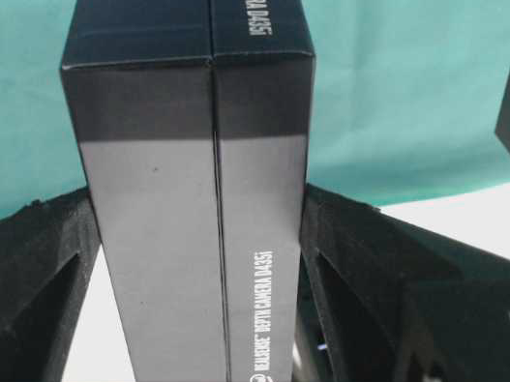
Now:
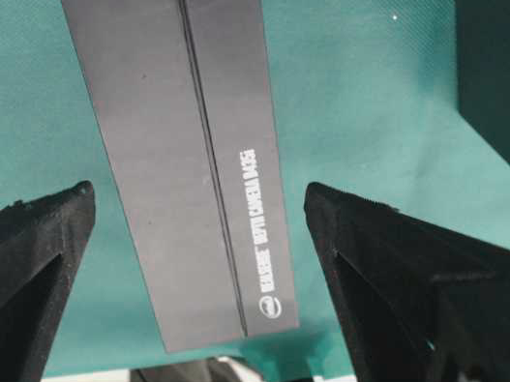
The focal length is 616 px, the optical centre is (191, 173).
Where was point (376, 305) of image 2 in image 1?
on the gripper
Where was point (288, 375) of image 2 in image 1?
hidden
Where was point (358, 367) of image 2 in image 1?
on the gripper
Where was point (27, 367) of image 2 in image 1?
on the gripper
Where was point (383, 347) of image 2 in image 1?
on the gripper
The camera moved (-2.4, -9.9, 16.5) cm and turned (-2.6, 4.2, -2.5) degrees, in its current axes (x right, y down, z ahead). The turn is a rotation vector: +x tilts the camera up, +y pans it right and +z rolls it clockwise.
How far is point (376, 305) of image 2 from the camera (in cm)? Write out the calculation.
In image 1: it moves with the camera, so can't triangulate
Estimated depth ≈ 13.2 cm
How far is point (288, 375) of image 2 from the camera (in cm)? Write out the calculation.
In image 1: hidden, so can't triangulate
Estimated depth ≈ 38.4 cm
